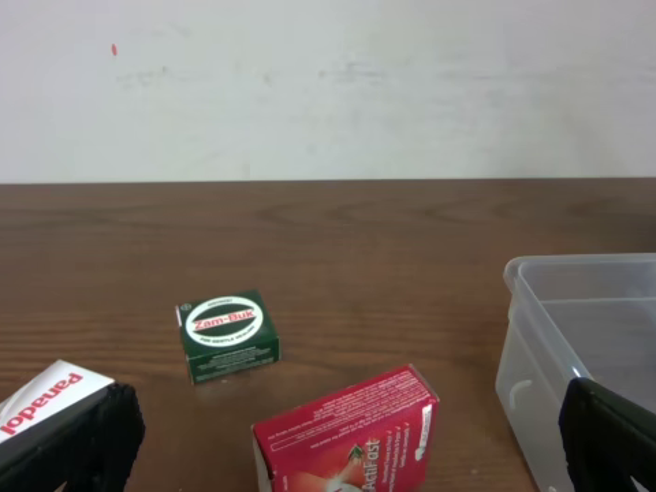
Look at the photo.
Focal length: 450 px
Prompt: Gripper vs the red box at (347, 443) in the camera picture: move up or move down to point straight at it?
Response: Down

Prompt: The container at (612, 315): still ahead of the fingertips after they advance 15 in in the direction they face? (Y/N)
Response: N

Prompt: Please report the distance between the fingertips and the green box at (230, 336). Round it.
Response: 9 in

Prompt: Is it a move to the right to line the TCP up with the container at (612, 315)? (Y/N)
Response: Y

